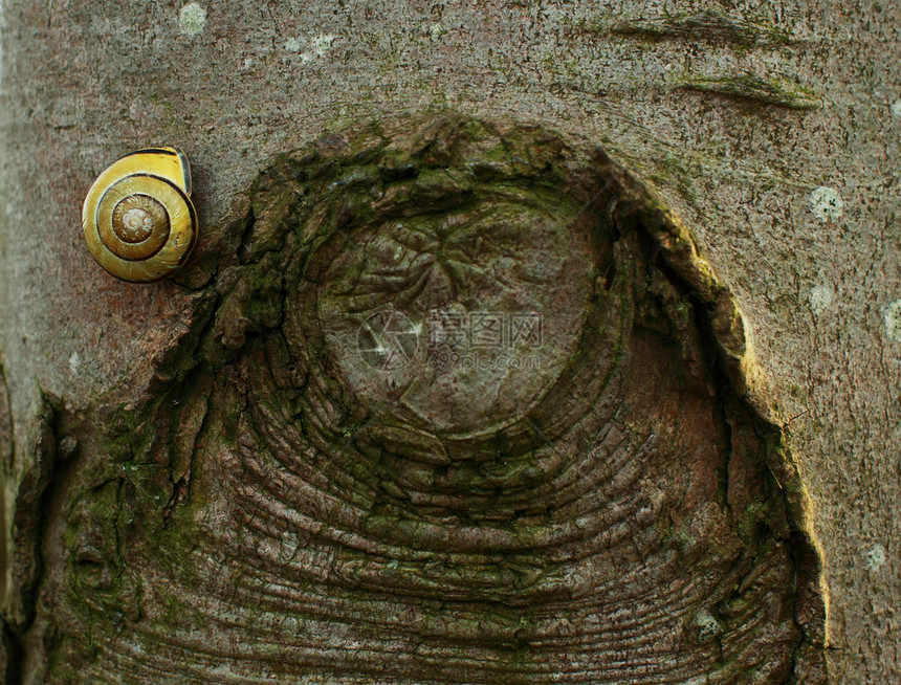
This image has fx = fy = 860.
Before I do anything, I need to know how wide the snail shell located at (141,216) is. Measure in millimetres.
21 mm
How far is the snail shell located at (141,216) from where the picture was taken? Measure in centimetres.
13.3 cm
